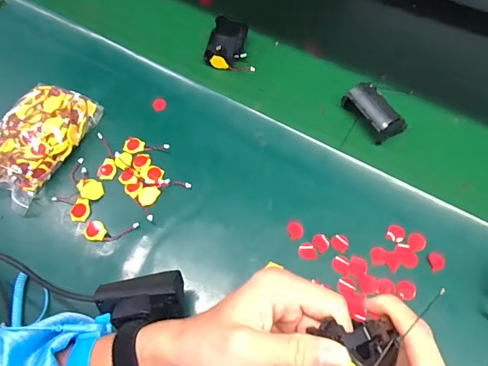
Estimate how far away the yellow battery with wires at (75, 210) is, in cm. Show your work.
Endpoints: (52, 200), (90, 201)
Physical size ≈ 4.1 cm
Size in pixels = sqrt((90 - 52)^2 + (201 - 200)^2) = 38 px
Focal length ≈ 400 px
Depth = focal length * physical size / size in pixels = 400 * 4.1 / 38 = 43.2 cm
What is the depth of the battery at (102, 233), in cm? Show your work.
Endpoints: (83, 227), (138, 227)
Physical size ≈ 5.7 cm
Size in pixels = 138 - 83 = 55 px
Depth = focal length * physical size / size in pixels = 400 * 5.7 / 55 = 41.5 cm
